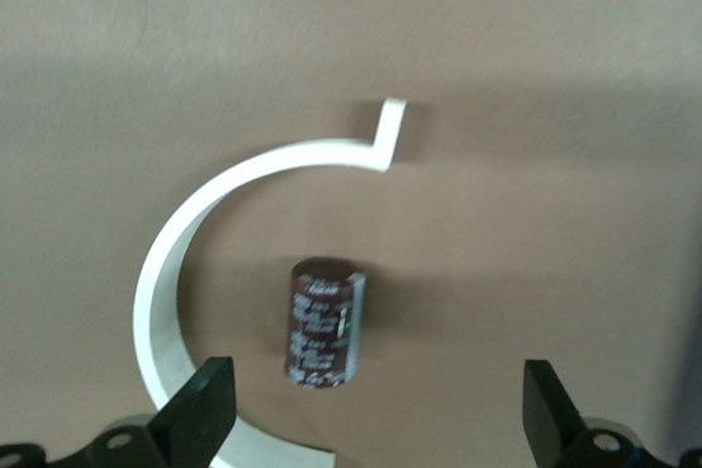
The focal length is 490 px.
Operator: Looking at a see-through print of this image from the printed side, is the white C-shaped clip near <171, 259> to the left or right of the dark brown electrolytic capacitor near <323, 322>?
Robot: left
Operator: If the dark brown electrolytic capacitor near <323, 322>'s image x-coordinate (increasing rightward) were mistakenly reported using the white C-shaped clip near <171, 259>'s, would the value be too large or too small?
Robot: too small
